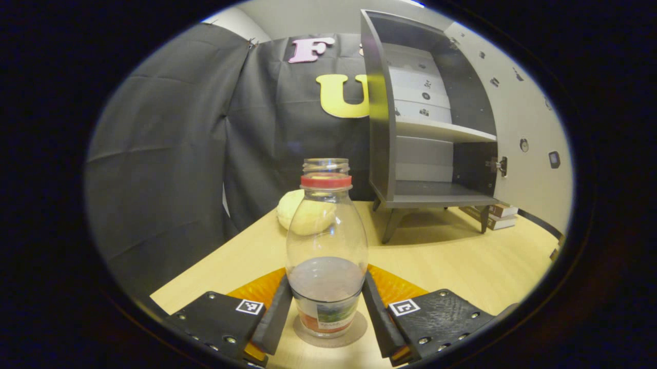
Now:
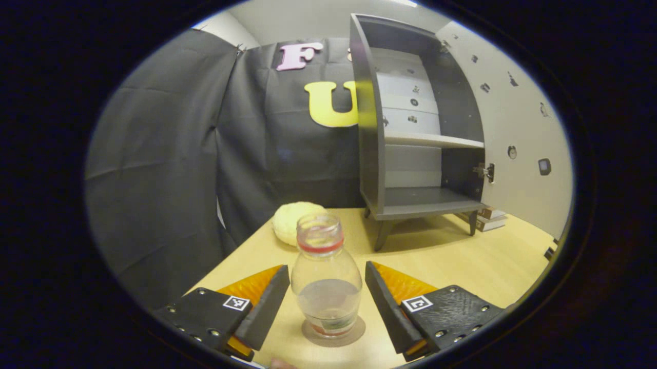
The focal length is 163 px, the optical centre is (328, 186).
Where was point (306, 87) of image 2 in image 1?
[317, 79]
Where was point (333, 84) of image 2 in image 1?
[345, 77]
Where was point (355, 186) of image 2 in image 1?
[364, 177]
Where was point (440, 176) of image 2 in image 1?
[452, 171]
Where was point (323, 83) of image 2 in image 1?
[334, 76]
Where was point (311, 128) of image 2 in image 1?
[322, 119]
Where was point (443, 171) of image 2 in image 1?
[455, 166]
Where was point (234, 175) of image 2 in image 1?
[242, 163]
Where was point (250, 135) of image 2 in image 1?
[260, 123]
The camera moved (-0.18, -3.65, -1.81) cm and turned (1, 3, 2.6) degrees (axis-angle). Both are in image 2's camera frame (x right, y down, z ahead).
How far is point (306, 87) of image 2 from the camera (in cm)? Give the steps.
In image 1: (317, 79)
Lens distortion: too large to triangulate
Depth by eye ≈ 74.6 cm
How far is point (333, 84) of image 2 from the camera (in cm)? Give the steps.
In image 1: (345, 77)
Lens distortion: too large to triangulate
Depth by eye ≈ 73.8 cm
